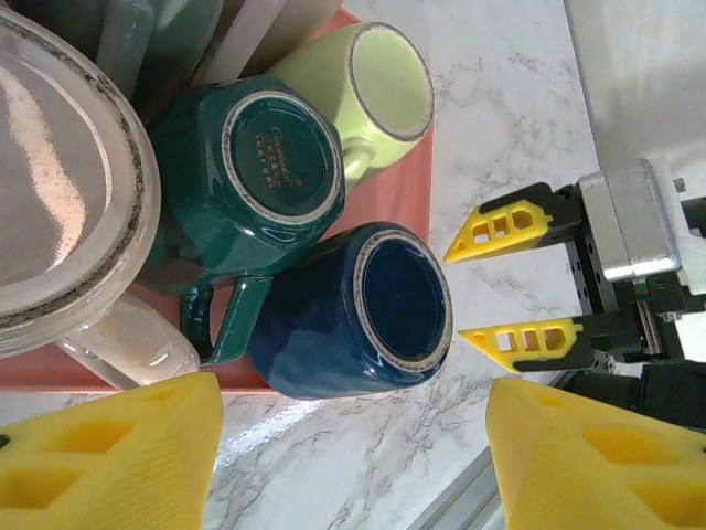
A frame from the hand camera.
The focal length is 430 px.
How far is the mug handle @ column 128, row 19 from the end of the gripper fingers? Give it in m. Leave out the unit.
Answer: 0.144
Along the approach vector, what's the offset from the TCP to the teal mug @ column 248, row 157? Give it in m. Leave out the unit.
Answer: 0.070
Relative to the gripper, how far over to the left or right is the teal mug @ column 248, row 157? Give it in m.
Answer: 0.036 left
For the fingers to point straight at the light green mug @ column 364, row 76, how much horizontal and vertical travel is needed? Give it in m.
Answer: 0.002 right / 0.051 up
quick check: the pink tray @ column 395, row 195 left or right of the tool tip
Answer: right
How much further along its pointing direction must the tool tip go to reach the level of the light green mug @ column 364, row 76? Give it in m. Leave out the unit.
Answer: 0.137
